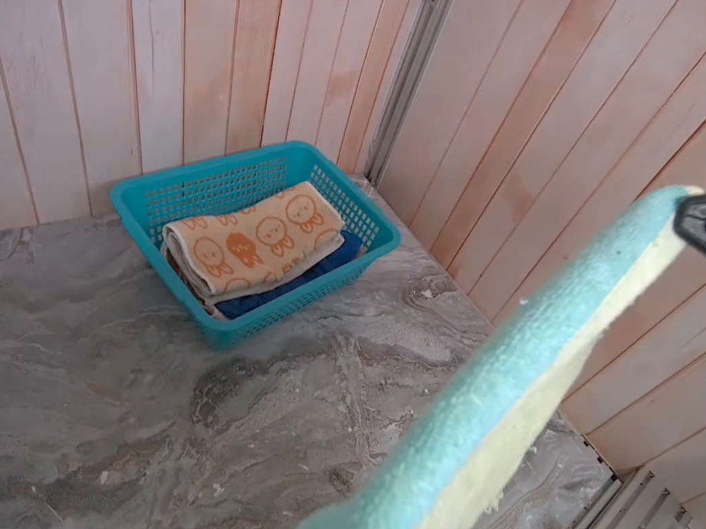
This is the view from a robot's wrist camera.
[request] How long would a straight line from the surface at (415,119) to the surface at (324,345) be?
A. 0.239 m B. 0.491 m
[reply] B. 0.491 m
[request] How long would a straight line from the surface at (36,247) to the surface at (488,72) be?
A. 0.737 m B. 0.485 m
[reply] A. 0.737 m
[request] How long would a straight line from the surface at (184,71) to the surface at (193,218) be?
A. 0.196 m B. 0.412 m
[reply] A. 0.196 m
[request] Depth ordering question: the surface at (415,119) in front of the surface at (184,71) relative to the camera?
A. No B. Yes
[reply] A. No
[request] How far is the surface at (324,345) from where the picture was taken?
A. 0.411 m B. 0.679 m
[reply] B. 0.679 m
